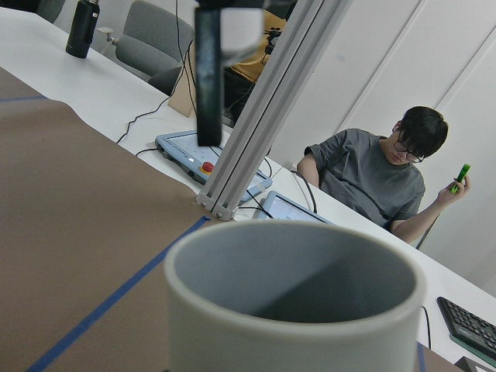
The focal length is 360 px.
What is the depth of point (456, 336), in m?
0.86
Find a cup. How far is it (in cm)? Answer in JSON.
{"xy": [284, 296], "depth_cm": 16.0}
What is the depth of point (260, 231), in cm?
15.8
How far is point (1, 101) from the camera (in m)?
0.60
